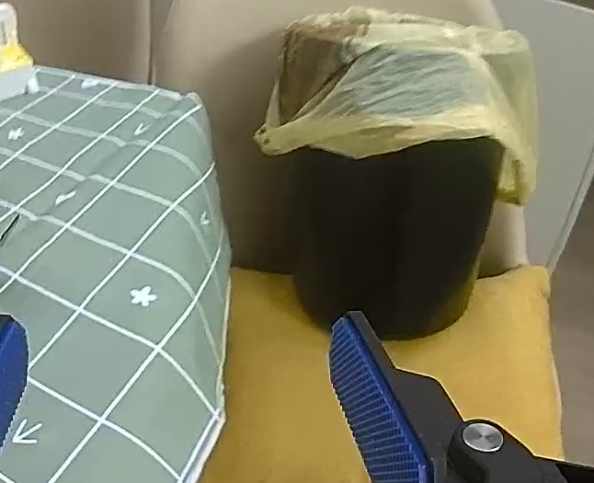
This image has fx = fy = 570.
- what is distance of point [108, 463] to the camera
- 0.230 metres
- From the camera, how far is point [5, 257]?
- 0.311 metres
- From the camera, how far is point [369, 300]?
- 0.517 metres
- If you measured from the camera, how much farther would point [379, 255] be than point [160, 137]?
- 0.075 metres
